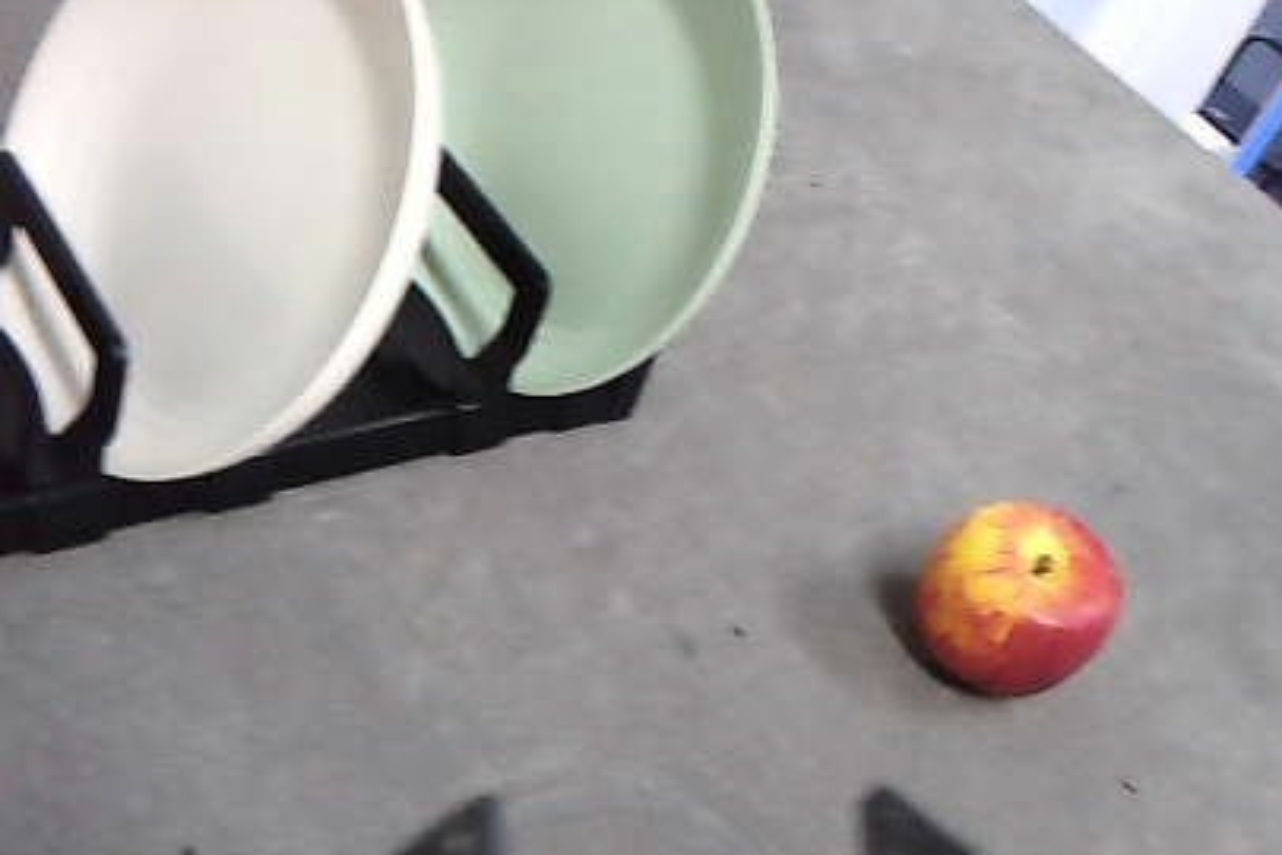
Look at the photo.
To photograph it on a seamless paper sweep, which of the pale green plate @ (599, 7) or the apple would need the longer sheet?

the pale green plate

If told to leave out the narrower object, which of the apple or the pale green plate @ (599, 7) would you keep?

the pale green plate

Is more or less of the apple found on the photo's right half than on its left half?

more

